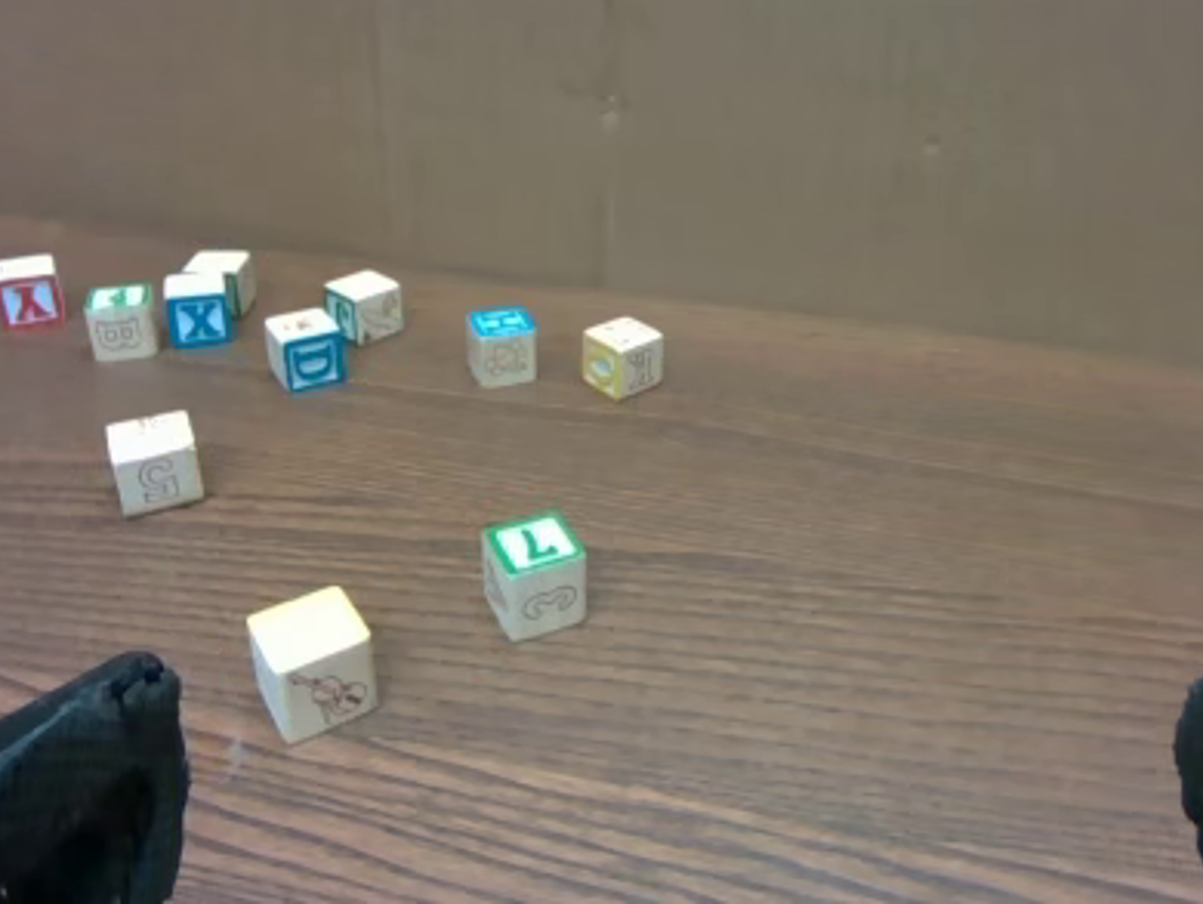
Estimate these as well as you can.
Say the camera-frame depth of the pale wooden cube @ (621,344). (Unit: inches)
20.1 in

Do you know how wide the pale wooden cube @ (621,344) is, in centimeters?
4.0 cm

